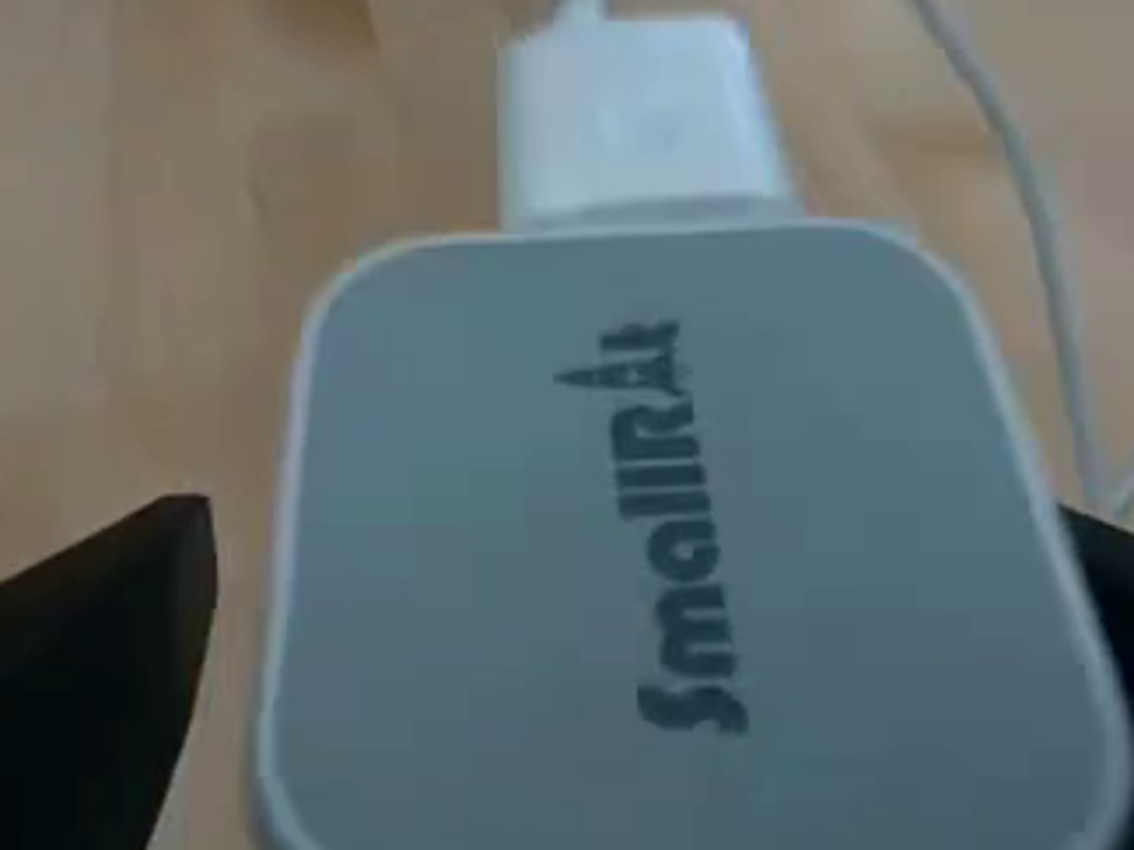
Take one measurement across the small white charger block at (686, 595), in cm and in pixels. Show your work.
True span ≈ 5.3 cm
Opposite edges: (277, 604), (1082, 588)
Apparent span = √((1082 - 277)² + (604 - 588)²) = 805 px
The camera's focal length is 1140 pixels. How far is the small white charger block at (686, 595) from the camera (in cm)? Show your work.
Depth = focal length × true span / apparent span = 1140 × 5.3 / 805 = 7.5 cm
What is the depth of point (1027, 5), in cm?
35.1
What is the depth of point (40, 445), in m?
0.270
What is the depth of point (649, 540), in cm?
7.8
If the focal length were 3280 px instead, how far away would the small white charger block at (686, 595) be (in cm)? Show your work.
Depth = focal length × true span / apparent span = 3280 × 5.3 / 805 = 21.6 cm
